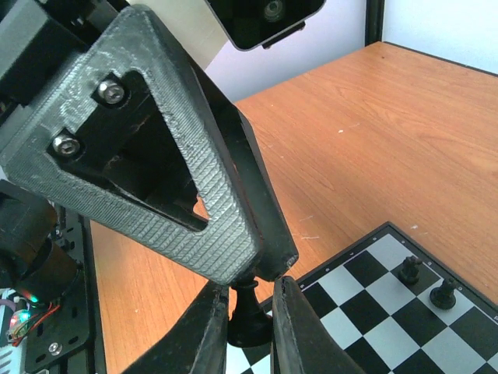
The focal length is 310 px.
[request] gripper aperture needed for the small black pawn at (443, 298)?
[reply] 0.019 m
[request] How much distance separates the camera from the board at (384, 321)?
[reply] 0.266 m
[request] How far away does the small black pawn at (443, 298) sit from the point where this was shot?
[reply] 0.260 m
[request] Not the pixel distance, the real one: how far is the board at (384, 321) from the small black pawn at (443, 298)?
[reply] 0.054 m
